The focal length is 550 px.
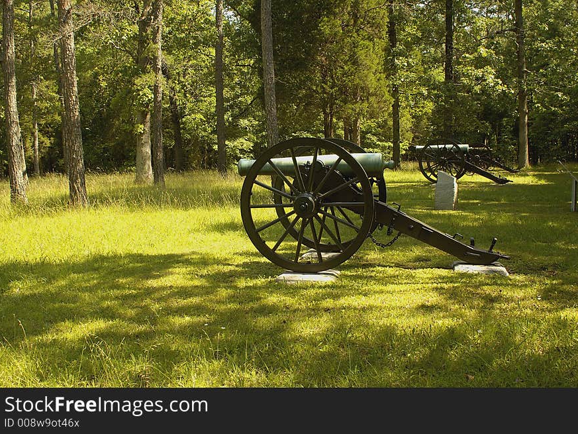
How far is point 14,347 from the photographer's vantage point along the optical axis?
12.9ft

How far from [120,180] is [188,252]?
1091 cm

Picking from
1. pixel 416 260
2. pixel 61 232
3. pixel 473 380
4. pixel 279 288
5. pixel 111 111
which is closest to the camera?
pixel 473 380

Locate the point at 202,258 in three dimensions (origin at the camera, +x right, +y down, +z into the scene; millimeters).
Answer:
(-1095, 518, 6968)

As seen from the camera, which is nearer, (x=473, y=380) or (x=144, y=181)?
(x=473, y=380)

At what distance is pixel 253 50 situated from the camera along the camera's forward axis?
2378 centimetres

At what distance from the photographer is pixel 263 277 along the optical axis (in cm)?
591

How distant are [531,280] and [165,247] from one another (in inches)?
184

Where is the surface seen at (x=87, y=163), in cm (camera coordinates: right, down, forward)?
(-1299, -341, 3549)

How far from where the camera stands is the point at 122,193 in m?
13.3

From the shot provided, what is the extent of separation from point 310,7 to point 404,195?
1088 centimetres

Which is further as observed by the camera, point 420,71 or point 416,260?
point 420,71

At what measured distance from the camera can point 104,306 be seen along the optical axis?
4921 mm

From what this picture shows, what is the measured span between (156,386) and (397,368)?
4.76 ft

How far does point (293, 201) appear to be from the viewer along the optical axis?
560cm

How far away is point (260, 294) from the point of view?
204 inches

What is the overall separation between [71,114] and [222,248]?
5.16m

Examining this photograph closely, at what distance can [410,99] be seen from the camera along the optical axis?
22.6 metres

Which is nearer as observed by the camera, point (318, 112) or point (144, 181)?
point (144, 181)

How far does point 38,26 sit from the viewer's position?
20.7m

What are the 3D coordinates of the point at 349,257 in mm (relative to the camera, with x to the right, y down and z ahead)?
(599, 402, 5493)

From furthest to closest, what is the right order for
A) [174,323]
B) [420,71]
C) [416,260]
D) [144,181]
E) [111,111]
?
[111,111], [420,71], [144,181], [416,260], [174,323]
